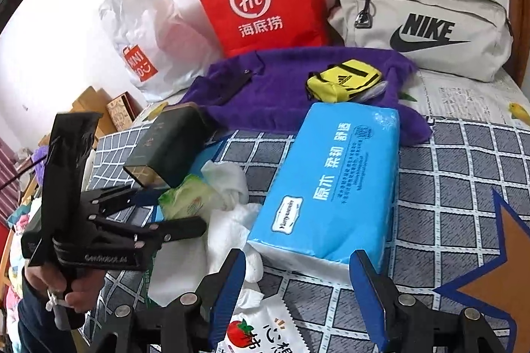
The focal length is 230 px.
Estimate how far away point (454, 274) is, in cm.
15.0
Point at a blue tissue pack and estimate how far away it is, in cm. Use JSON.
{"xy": [327, 205], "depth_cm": 15.1}
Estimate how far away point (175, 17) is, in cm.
35.6
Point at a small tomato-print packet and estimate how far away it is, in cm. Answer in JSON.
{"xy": [264, 346], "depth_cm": 14.7}
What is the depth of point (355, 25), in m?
0.319
